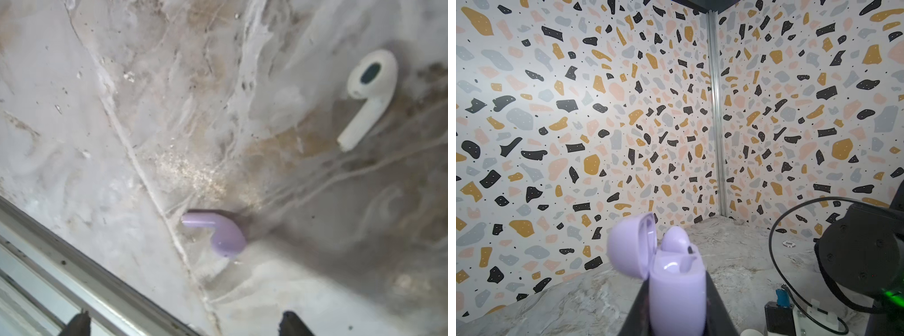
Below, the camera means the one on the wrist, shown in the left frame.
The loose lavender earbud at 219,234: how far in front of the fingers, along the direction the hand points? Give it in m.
about 0.046 meters
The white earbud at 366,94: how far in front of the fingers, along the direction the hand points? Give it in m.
about 0.031 meters
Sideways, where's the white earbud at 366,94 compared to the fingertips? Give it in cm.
right: 5.9 centimeters
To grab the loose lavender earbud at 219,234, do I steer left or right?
right
